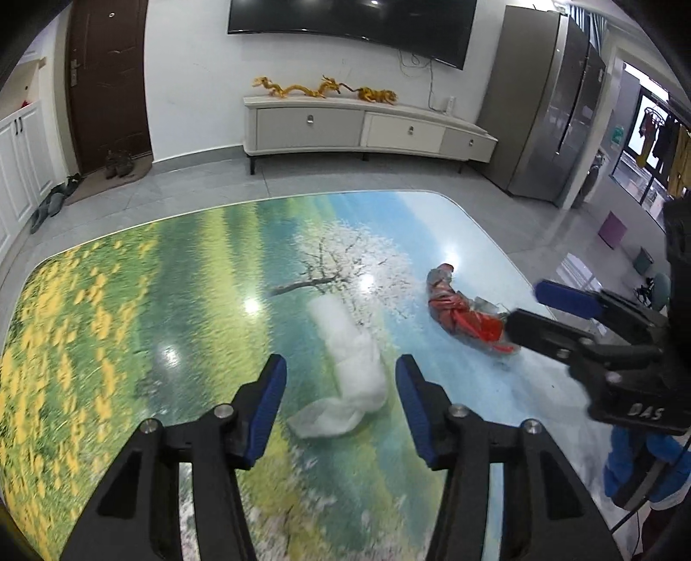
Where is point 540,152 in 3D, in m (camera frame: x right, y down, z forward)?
(1.532, -1.066, 1.409)

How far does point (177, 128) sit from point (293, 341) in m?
1.672

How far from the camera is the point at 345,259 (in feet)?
0.720

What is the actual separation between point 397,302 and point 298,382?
0.094 meters

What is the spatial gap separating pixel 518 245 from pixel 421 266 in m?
1.358

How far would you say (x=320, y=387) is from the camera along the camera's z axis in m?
0.147

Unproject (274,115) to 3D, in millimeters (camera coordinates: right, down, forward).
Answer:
(-328, -865, 1070)

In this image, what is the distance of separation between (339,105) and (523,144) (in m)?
1.399

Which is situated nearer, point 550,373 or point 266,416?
point 266,416

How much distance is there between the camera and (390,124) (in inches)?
52.03

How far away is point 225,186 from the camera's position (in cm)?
118.2

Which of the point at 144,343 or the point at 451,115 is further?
the point at 451,115

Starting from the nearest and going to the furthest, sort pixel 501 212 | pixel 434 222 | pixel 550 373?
pixel 550 373 → pixel 434 222 → pixel 501 212

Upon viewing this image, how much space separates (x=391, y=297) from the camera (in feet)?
0.654

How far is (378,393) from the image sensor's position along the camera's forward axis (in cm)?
12.7

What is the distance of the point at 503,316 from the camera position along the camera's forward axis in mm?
164

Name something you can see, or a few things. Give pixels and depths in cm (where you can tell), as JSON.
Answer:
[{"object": "glossy landscape-print table", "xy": [130, 302], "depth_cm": 16.1}, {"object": "crumpled white wrapper", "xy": [349, 358], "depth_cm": 13.7}, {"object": "steel fridge", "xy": [548, 108]}, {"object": "white TV cabinet", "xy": [366, 125], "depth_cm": 128.8}]

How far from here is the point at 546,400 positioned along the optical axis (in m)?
0.149
